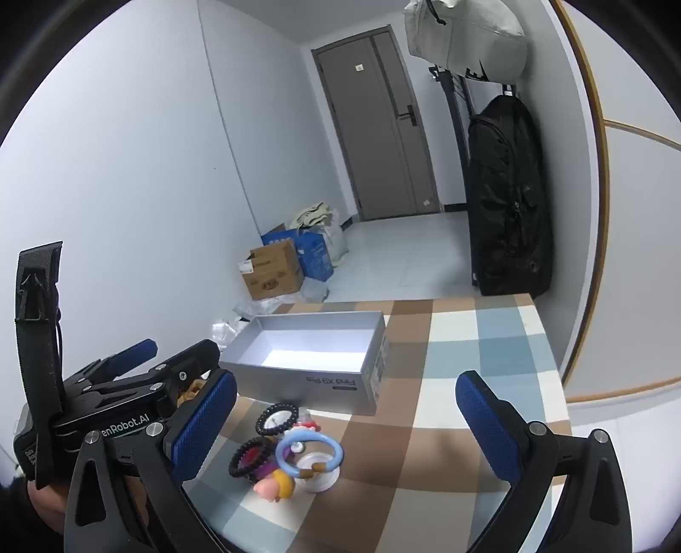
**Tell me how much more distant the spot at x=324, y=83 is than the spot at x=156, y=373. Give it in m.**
Relative to the spot at x=156, y=373, the spot at x=324, y=83 is further back by 1.85 metres.

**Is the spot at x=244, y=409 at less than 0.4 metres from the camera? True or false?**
True

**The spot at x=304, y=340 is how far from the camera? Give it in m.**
In this image, the depth of the spot at x=304, y=340 is roughly 0.34 metres.

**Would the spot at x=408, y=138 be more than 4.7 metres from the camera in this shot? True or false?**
False

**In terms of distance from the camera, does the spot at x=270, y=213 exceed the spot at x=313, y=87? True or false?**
False

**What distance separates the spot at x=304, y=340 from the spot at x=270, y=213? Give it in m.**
The estimated distance from the spot at x=270, y=213 to the spot at x=304, y=340 is 1.38 metres.

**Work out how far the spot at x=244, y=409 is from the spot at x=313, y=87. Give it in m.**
From the spot at x=244, y=409 to the spot at x=313, y=87 it is 2.77 metres.

